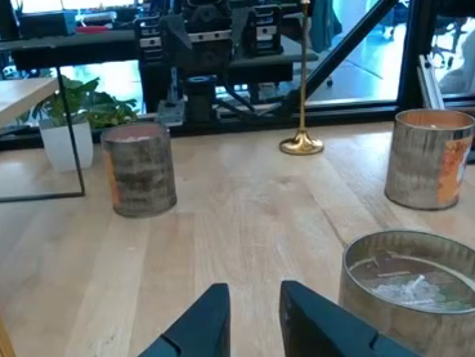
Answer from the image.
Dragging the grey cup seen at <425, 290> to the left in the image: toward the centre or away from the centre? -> Toward the centre
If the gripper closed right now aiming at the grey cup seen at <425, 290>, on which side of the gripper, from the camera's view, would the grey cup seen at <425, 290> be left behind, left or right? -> Right
